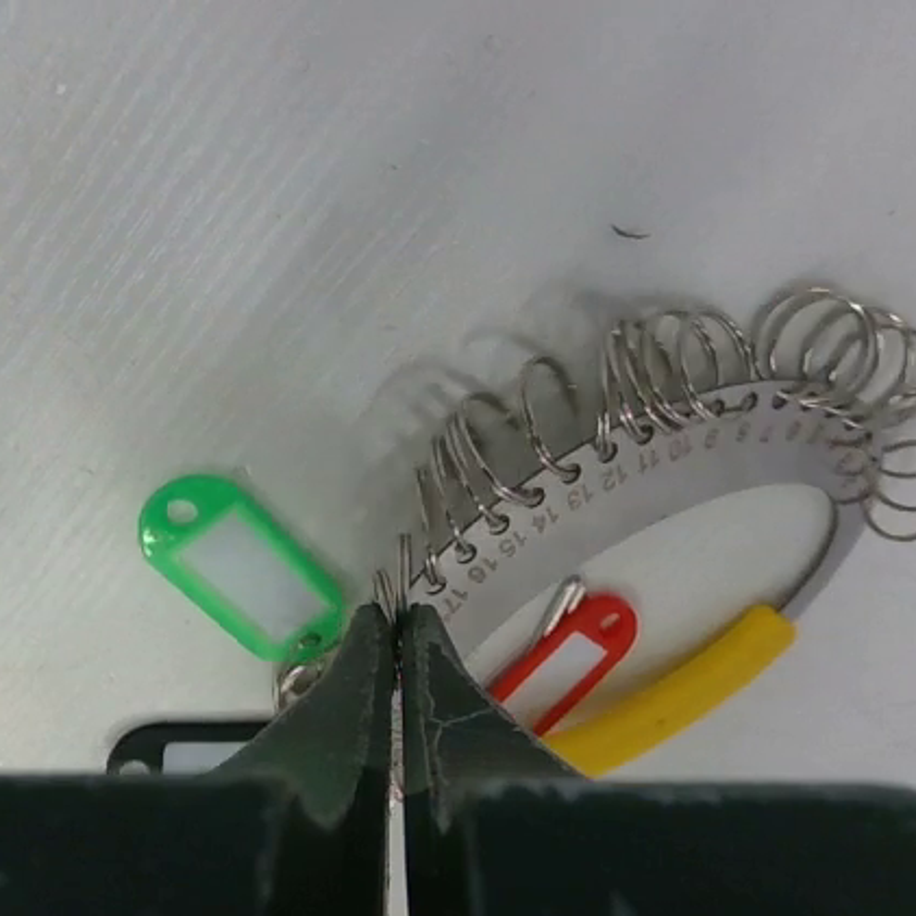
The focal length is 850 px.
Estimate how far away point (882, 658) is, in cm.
23.1
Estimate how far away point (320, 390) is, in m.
0.151
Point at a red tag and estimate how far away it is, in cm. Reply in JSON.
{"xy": [597, 632], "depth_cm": 19.5}
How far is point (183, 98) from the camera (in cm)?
12.3
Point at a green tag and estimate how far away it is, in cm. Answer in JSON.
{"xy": [209, 538], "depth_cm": 15.9}
